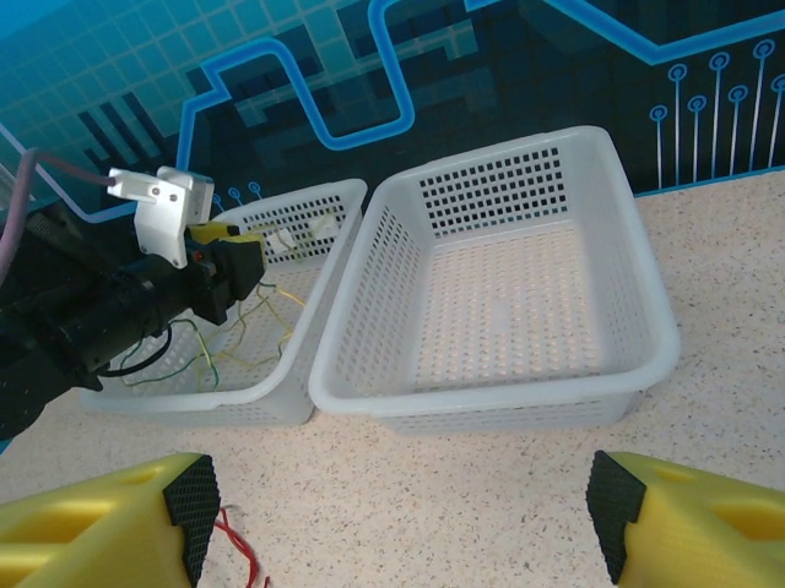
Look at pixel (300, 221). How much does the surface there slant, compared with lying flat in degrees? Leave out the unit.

75

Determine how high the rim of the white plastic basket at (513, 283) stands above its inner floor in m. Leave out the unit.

0.100

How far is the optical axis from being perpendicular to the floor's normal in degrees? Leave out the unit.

37

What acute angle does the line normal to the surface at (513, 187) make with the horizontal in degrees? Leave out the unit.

10

